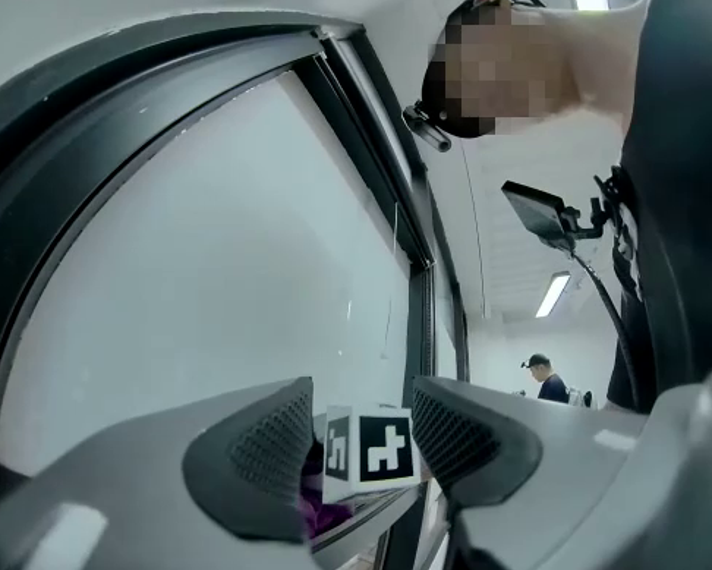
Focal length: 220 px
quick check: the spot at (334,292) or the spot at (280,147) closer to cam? spot at (280,147)
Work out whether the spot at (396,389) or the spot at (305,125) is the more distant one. spot at (396,389)
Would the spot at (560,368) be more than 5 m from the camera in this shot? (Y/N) N
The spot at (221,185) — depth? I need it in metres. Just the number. 0.237
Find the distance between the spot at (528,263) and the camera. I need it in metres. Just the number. 2.431
